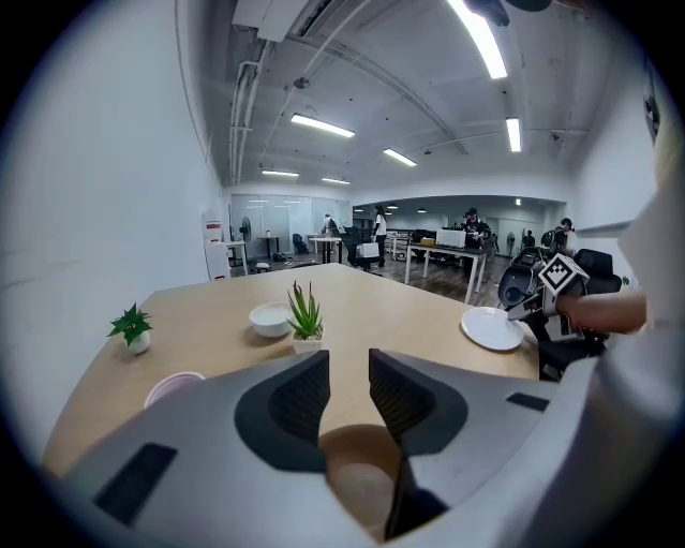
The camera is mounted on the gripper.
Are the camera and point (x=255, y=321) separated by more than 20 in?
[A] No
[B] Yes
A
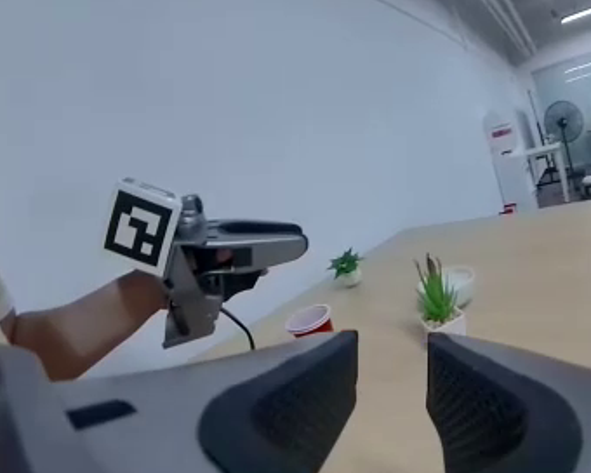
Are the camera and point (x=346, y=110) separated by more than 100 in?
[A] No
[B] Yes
A
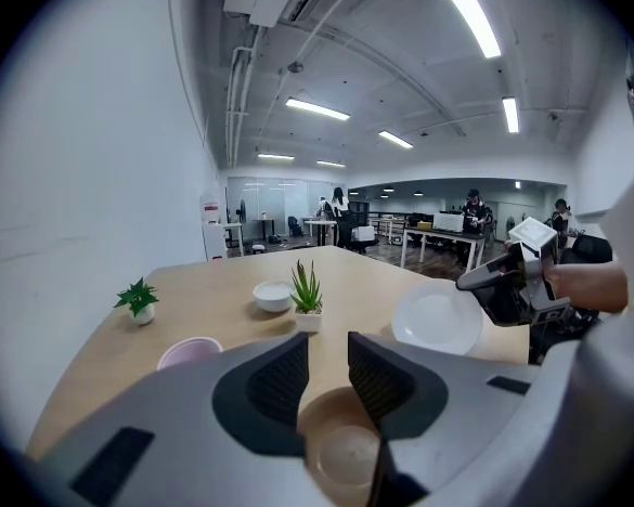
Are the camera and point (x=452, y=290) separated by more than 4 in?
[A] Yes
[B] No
A
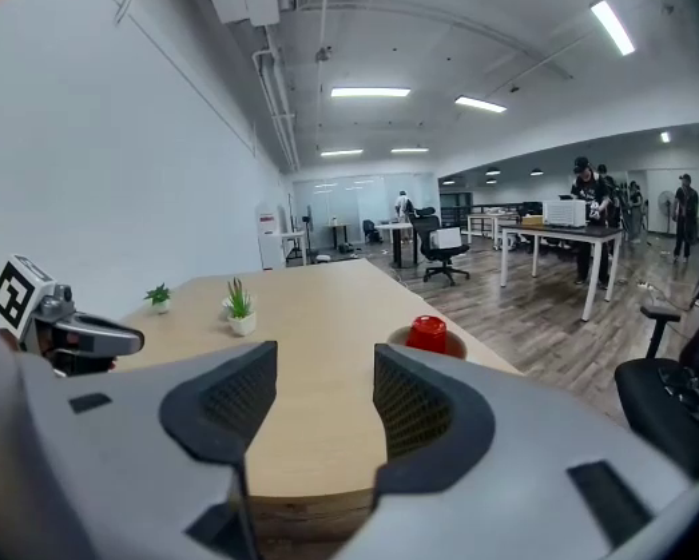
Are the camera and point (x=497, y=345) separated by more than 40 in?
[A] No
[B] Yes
B
